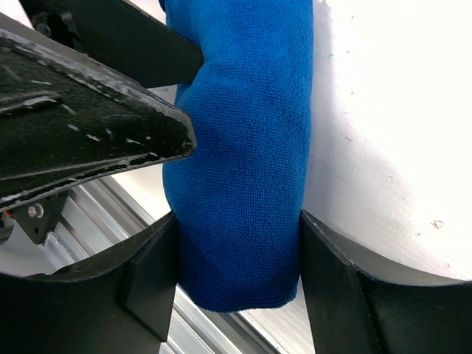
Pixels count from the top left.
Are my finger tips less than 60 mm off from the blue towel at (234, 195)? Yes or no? yes
